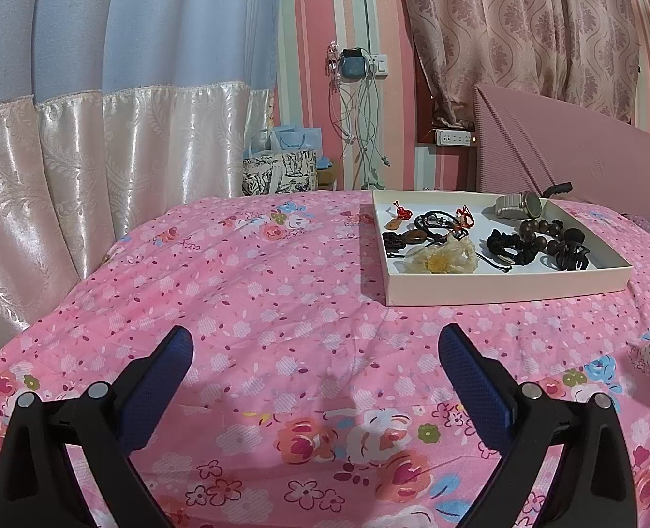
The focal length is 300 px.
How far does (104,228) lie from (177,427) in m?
0.339

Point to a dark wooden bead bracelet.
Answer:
(543,228)

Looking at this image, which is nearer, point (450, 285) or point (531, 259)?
point (450, 285)

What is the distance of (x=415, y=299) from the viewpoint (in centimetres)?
25.7

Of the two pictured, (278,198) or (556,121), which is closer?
(278,198)

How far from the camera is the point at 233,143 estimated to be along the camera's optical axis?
1.947ft

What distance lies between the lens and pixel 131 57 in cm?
31.6

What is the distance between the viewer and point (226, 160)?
0.598 metres

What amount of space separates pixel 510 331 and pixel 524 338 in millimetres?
14

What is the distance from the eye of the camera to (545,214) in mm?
418

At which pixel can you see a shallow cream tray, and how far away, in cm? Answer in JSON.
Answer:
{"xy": [502, 287], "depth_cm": 24.3}

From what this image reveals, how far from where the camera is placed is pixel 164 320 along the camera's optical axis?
0.237 m

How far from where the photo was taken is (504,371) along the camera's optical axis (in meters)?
0.076

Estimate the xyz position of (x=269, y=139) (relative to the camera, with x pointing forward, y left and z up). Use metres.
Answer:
(0.961, 0.189, 0.426)

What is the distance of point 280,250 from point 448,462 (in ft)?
0.916

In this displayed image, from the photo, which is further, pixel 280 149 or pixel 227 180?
pixel 280 149

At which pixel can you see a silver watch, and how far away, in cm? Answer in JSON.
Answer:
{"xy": [520, 204], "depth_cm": 39.6}

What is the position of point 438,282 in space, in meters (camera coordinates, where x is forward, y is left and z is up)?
(0.246, -0.098, -0.017)

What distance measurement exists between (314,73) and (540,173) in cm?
98.1

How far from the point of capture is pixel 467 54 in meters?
0.844
